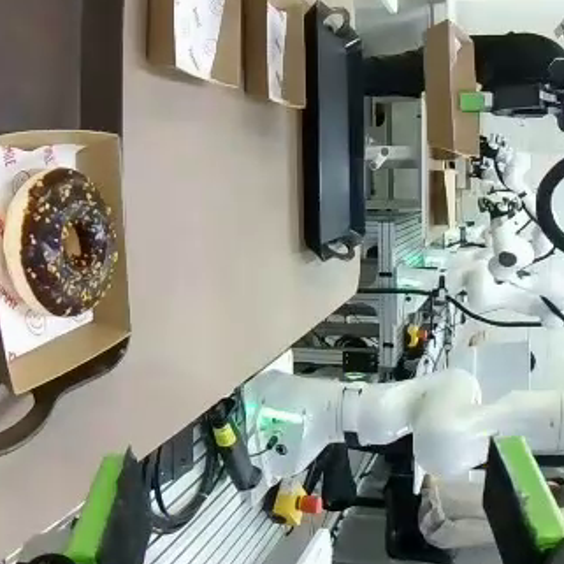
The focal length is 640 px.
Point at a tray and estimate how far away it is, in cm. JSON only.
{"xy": [332, 120], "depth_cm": 98.8}
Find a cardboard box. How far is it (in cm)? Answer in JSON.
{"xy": [23, 371], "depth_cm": 34.5}
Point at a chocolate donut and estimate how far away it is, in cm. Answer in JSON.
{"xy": [58, 238], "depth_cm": 36.3}
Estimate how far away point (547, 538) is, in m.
0.10
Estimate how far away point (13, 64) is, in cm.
36.0
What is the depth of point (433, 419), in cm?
103.8
